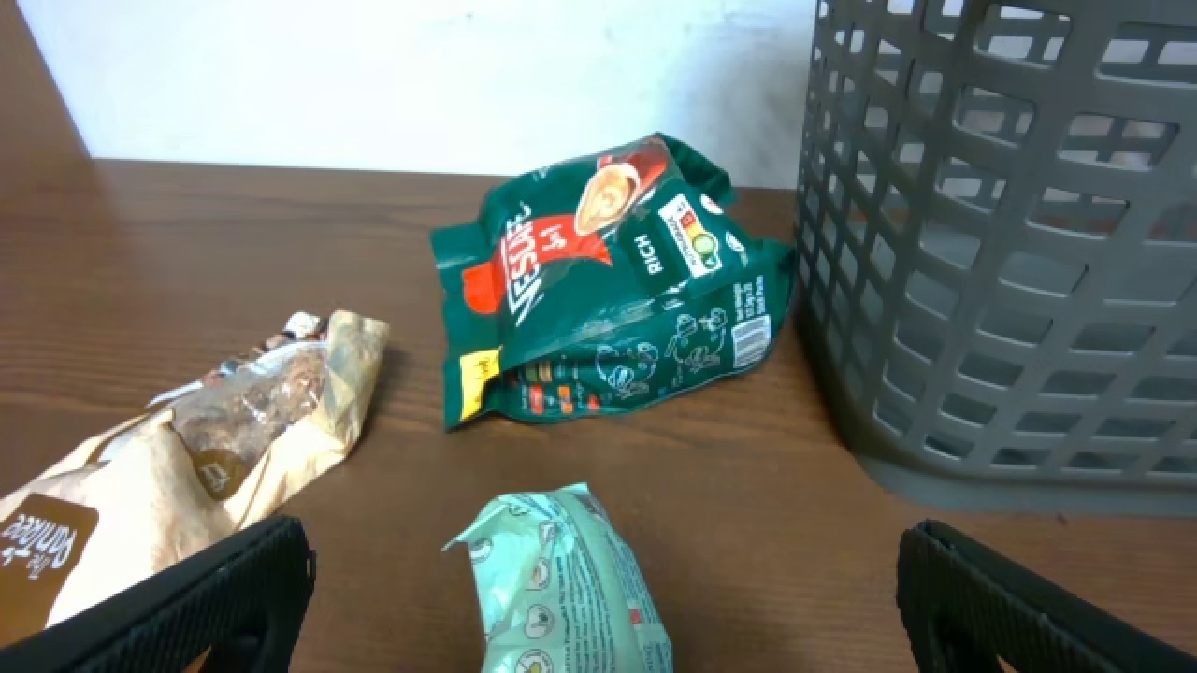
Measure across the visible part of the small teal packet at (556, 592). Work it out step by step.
True span ≈ 6.0 cm
Endpoints: (481, 615), (639, 567)
Span in the image = √((639 - 481)² + (615 - 567)²) = 165 px
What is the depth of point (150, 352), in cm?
37.7
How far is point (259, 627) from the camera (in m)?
0.08
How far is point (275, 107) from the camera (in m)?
0.59
